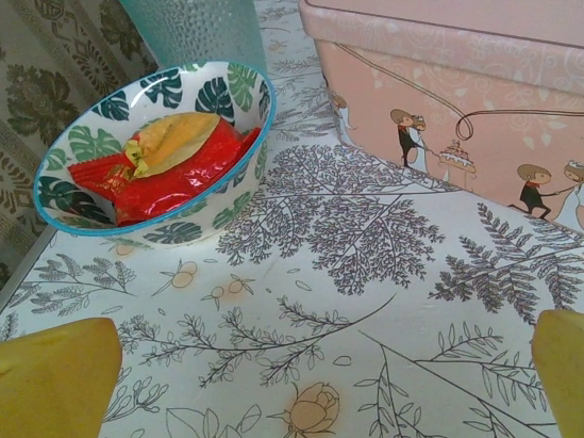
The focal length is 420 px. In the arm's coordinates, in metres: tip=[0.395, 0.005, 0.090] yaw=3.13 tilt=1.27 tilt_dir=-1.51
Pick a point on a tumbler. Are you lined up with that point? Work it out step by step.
Tumbler: pixel (192, 2)
Where the gripper would land, going straight down: (370, 431)
Offset right in the picture ≈ -0.066 m
Offset up in the picture ≈ 0.186 m
Picture right, in the arm's axes = (cos(yaw), sin(yaw)) = (cos(3.13), sin(3.13)) = (-1.000, 0.012)
Picture up, in the arm's axes = (-sin(yaw), cos(yaw)) = (-0.012, -1.000)
Move = offset right × picture right + offset up × picture up = -0.066 × (-1.000, 0.012) + 0.186 × (-0.012, -1.000) = (0.064, -0.187) m
Target = tip + move = (0.395, 0.005) + (0.064, -0.187) = (0.459, -0.182) m
Length of the move = √(0.064² + (-0.187)²) = 0.198 m
Lined up (within 0.02 m)? 0.198 ≥ 0.02, so no
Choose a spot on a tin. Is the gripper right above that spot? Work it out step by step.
Tin: pixel (505, 66)
Where the gripper would land, going straight down: (370, 431)
Offset right in the picture ≈ 0.066 m
Offset up in the picture ≈ 0.085 m
Picture right, in the arm's axes = (cos(yaw), sin(yaw)) = (cos(3.13), sin(3.13)) = (-1.000, 0.012)
Picture up, in the arm's axes = (-sin(yaw), cos(yaw)) = (-0.012, -1.000)
Move = offset right × picture right + offset up × picture up = 0.066 × (-1.000, 0.012) + 0.085 × (-0.012, -1.000) = (-0.067, -0.084) m
Target = tip + move = (0.395, 0.005) + (-0.067, -0.084) = (0.328, -0.079) m
Length of the move = √((-0.067)² + (-0.084)²) = 0.107 m
Lined up (within 0.02 m)? 0.107 ≥ 0.02, so no
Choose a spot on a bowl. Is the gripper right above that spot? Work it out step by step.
Bowl: pixel (213, 217)
Where the gripper would land, going straight down: (370, 431)
Offset right in the picture ≈ -0.058 m
Offset up in the picture ≈ 0.079 m
Picture right, in the arm's axes = (cos(yaw), sin(yaw)) = (cos(3.13), sin(3.13)) = (-1.000, 0.012)
Picture up, in the arm's axes = (-sin(yaw), cos(yaw)) = (-0.012, -1.000)
Move = offset right × picture right + offset up × picture up = -0.058 × (-1.000, 0.012) + 0.079 × (-0.012, -1.000) = (0.057, -0.080) m
Target = tip + move = (0.395, 0.005) + (0.057, -0.080) = (0.452, -0.075) m
Length of the move = √(0.057² + (-0.080)²) = 0.098 m
Lined up (within 0.02 m)? 0.098 ≥ 0.02, so no
